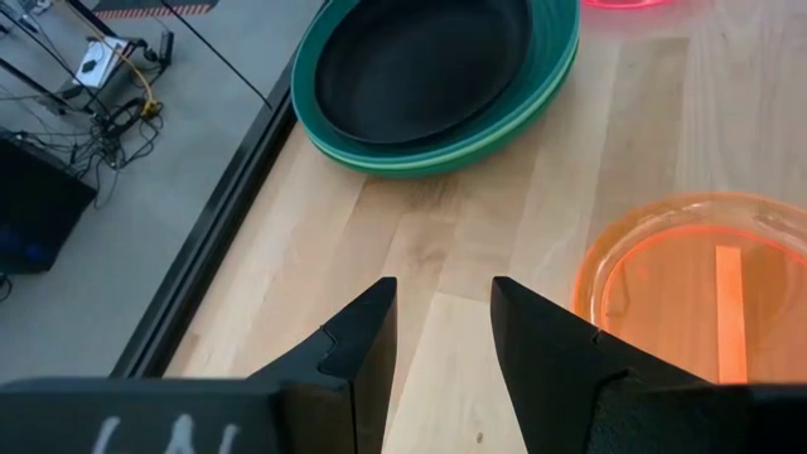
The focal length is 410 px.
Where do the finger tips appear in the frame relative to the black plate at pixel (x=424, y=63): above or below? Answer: below
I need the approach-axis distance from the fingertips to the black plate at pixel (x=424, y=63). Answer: 11.5 inches
